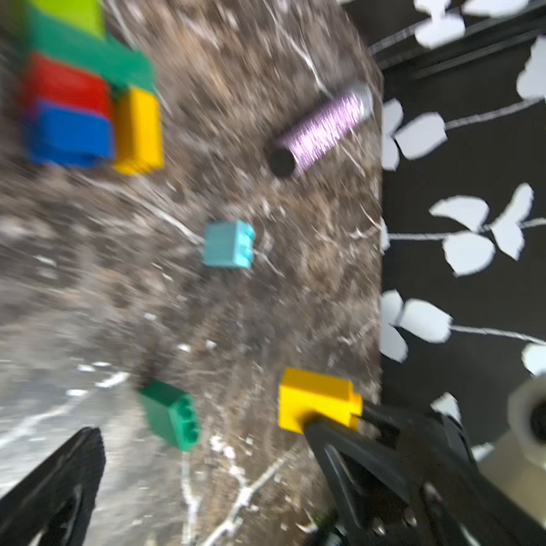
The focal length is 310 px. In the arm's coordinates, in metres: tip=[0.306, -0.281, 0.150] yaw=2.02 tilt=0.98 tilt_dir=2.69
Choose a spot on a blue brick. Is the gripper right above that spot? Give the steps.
Blue brick: at (229, 237)
Going straight down, the gripper lands at: (76, 368)
Error right in the image ~ 0.097 m
Error up in the image ~ 0.082 m
Image right, in the arm's axes = (cos(yaw), sin(yaw)) = (cos(2.02), sin(2.02)) = (-0.434, 0.901)
Image up, in the arm's axes = (-sin(yaw), cos(yaw)) = (-0.901, -0.434)
Move = error right * image right + error up * image up = 0.097 * (-0.434, 0.901) + 0.082 * (-0.901, -0.434) = (-0.116, 0.052) m
Goal = tip + move = (0.306, -0.281) + (-0.116, 0.052) = (0.190, -0.229) m
Length of the move = sqrt((-0.116)**2 + 0.052**2) = 0.127 m
Lined up (within 0.02 m)? 0.127 >= 0.02, so no
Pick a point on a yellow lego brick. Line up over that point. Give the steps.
Yellow lego brick: at (314, 395)
Going straight down, the gripper lands at: (76, 368)
Error right in the image ~ 0.081 m
Error up in the image ~ -0.011 m
Image right, in the arm's axes = (cos(yaw), sin(yaw)) = (cos(2.02), sin(2.02)) = (-0.434, 0.901)
Image up, in the arm's axes = (-sin(yaw), cos(yaw)) = (-0.901, -0.434)
Move = error right * image right + error up * image up = 0.081 * (-0.434, 0.901) + (-0.011) * (-0.901, -0.434) = (-0.025, 0.078) m
Goal = tip + move = (0.306, -0.281) + (-0.025, 0.078) = (0.281, -0.203) m
Length of the move = sqrt((-0.025)**2 + 0.078**2) = 0.082 m
Lined up to begin with (within 0.02 m)? 0.082 >= 0.02, so no
